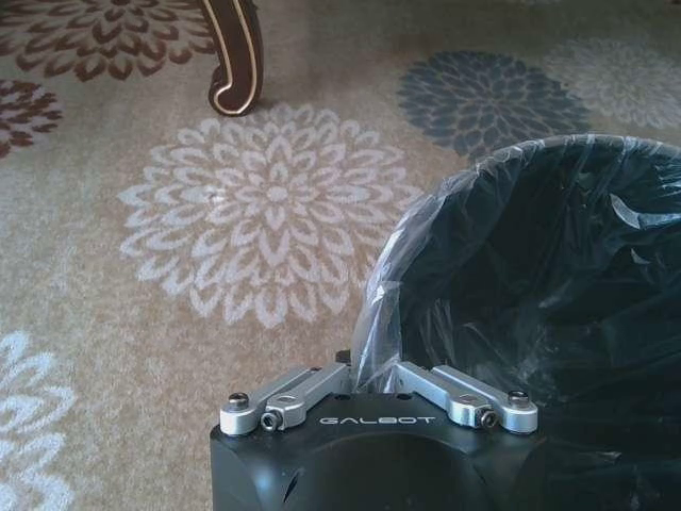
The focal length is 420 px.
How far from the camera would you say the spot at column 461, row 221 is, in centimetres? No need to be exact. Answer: 18 centimetres, roughly.
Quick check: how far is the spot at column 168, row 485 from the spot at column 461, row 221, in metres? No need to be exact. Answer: Somewhere around 0.40 metres.
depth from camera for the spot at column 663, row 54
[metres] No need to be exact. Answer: It's 0.97 metres away.
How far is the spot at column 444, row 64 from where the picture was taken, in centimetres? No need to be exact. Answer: The depth is 88 centimetres.
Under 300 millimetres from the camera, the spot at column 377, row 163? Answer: no
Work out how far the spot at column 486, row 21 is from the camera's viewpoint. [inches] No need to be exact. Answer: Maybe 39 inches.
